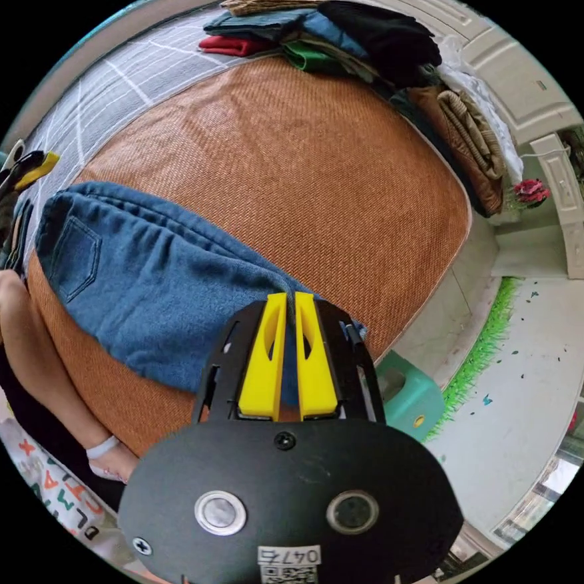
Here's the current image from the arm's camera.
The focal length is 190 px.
Question: How far away does the spot at pixel <405, 378> sit from the point where this was shot?
[1] 1249 millimetres
[2] 621 millimetres
Answer: 2

Question: Estimate how far from the lens the spot at pixel <389, 319> is.
[1] 511 millimetres
[2] 79 millimetres
[3] 274 millimetres
[4] 147 millimetres
Answer: 3

Question: What's the z-distance of the spot at pixel <438, 315> from the camera?
[1] 1979 millimetres
[2] 4290 millimetres
[3] 421 millimetres
[4] 913 millimetres
Answer: 4

Question: Does the spot at pixel <151, 297> appear closer to the camera than the spot at pixel <347, 262> in this picture?
[1] Yes
[2] No
Answer: 1

Question: The spot at pixel <384, 367>: less than 2000 millimetres from camera?
[1] No
[2] Yes
Answer: 2

Question: Tell me how far into the scene the spot at pixel <247, 136> sits, measured from the camera.
[1] 241 millimetres
[2] 80 millimetres
[3] 418 millimetres
[4] 139 millimetres
Answer: 1

